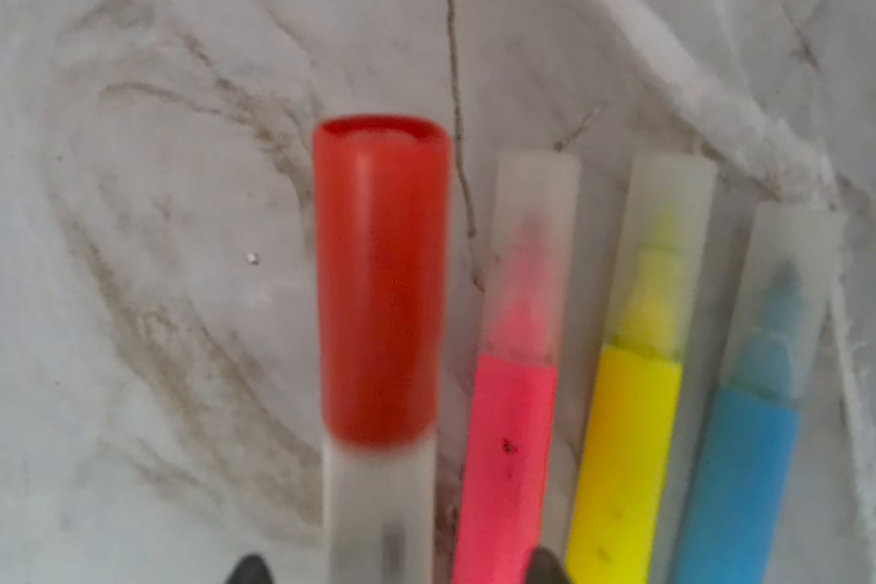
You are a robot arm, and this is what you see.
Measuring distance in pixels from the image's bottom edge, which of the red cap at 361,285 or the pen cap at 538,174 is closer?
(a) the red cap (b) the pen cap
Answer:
a
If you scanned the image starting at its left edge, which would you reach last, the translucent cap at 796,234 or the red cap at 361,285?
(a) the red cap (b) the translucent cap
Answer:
b
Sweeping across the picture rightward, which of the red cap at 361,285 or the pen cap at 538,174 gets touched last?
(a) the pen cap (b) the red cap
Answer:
a
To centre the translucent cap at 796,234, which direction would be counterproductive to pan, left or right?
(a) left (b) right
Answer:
a
